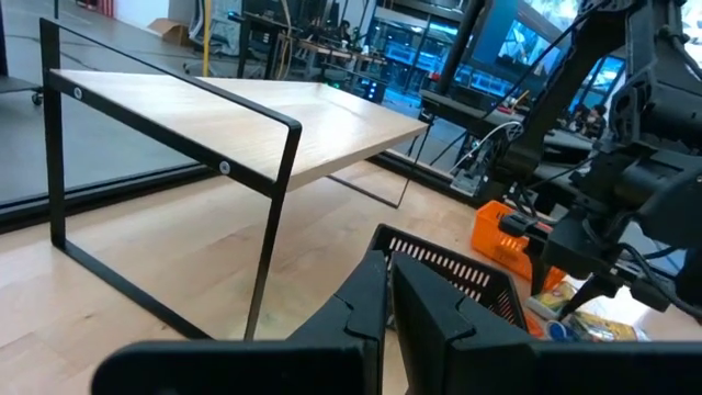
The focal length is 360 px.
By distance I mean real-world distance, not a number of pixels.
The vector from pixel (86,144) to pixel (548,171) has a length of 200 cm.
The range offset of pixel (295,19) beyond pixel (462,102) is 235 cm.
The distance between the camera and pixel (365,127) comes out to 39 cm.
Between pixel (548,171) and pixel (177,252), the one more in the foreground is pixel (177,252).
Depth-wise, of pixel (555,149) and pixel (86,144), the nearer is pixel (555,149).
